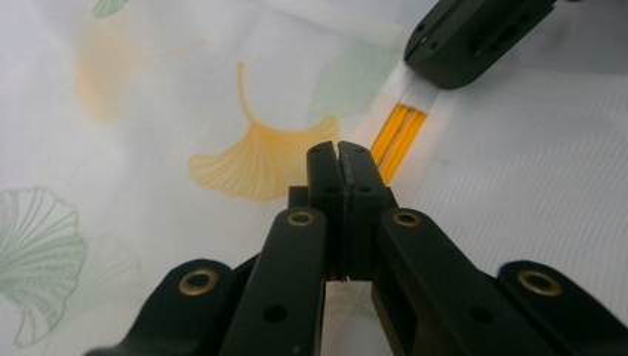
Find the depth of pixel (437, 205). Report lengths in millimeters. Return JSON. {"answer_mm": 108}
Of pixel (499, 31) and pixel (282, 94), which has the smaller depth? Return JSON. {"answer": "pixel (499, 31)"}
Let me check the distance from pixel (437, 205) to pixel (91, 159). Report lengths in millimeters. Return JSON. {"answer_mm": 130}
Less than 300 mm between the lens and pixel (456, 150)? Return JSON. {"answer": true}
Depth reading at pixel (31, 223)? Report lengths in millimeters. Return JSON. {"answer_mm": 117}
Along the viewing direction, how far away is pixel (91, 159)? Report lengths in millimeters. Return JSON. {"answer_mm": 124}
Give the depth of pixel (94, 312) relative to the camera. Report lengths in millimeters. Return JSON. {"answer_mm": 104}
